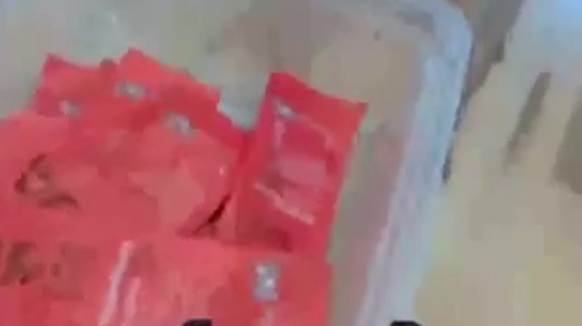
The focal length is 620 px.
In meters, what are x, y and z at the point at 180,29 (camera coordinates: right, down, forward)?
(-0.061, -0.072, 0.342)

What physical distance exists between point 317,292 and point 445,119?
84 millimetres

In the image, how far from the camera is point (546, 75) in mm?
402

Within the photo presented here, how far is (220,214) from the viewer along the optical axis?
0.26 m

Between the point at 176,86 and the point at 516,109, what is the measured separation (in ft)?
0.65

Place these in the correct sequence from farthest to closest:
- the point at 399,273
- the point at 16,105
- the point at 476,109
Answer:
1. the point at 476,109
2. the point at 16,105
3. the point at 399,273

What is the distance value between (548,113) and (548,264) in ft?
0.35

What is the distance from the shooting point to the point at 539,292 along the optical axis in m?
0.30

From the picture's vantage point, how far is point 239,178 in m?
0.27

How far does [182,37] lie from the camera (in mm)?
339

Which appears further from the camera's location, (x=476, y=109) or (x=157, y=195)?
(x=476, y=109)

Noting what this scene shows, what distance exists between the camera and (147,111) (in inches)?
10.88

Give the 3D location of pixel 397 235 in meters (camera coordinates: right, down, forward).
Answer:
(0.036, 0.025, 0.215)

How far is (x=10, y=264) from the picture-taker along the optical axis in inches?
8.32

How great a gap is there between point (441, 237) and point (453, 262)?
1.4 centimetres

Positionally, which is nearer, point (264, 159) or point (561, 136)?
point (264, 159)

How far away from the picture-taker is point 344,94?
34.6cm

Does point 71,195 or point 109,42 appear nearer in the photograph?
point 71,195

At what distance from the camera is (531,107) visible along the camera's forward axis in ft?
1.25

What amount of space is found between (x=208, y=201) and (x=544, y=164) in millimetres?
198

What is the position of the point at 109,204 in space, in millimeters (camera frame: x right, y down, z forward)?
(-70, 16, 234)

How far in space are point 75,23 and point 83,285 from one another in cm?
16.7

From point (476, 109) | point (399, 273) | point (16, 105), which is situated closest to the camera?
point (399, 273)
